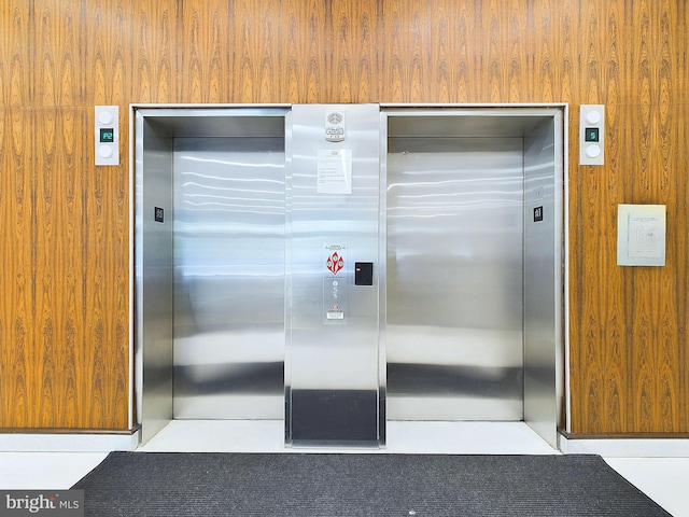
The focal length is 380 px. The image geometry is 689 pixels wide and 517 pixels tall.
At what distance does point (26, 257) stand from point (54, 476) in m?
1.41

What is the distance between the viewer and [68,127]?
8.55 feet

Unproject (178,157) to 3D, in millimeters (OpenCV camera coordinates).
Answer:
(-1378, -834, 3158)

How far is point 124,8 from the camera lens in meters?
2.60

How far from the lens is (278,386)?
10.4 ft

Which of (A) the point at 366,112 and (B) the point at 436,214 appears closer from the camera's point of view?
(A) the point at 366,112

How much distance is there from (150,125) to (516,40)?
8.55ft

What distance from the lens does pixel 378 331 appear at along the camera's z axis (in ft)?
8.49

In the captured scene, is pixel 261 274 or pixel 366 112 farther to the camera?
pixel 261 274

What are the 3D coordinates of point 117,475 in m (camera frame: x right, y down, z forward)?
(-1.36, 1.30, 2.29)

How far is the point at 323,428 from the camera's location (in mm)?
2598

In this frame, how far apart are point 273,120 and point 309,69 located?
423mm

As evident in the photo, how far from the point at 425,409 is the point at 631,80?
2.83 metres

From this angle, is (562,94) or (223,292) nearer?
(562,94)

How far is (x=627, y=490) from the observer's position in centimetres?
218

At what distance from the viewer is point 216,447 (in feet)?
8.73

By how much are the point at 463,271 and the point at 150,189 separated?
250cm

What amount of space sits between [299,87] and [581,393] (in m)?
2.82

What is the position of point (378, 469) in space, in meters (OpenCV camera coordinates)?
(0.21, 1.31, 2.37)

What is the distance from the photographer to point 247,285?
3174mm

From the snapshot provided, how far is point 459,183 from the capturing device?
3.17 metres
